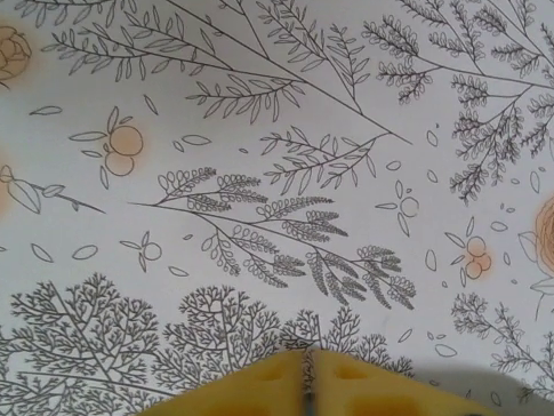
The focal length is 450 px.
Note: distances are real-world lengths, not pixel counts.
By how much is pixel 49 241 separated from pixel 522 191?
18.6 centimetres

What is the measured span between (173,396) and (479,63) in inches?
6.90

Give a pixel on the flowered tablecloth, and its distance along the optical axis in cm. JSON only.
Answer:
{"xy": [275, 104], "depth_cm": 15.9}

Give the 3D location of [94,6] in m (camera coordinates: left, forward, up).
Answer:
(0.058, 0.143, 0.064)

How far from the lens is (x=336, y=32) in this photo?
164mm

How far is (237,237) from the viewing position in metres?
0.156

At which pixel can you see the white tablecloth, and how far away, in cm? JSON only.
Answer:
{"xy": [275, 60], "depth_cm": 15.9}

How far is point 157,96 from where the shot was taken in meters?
0.148

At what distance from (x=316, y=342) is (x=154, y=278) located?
0.208ft

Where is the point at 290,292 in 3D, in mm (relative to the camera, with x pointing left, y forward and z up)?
(-5, 162, -31)

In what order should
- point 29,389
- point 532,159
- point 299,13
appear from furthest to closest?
point 532,159 > point 299,13 > point 29,389

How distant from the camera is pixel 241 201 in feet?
0.514

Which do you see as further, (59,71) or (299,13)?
(299,13)

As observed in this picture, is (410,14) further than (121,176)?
Yes

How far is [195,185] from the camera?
0.152 meters

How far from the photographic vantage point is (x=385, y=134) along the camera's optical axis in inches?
6.73

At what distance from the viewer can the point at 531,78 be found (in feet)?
0.622

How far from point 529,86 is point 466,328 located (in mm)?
109

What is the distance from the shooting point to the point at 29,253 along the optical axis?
0.458 ft
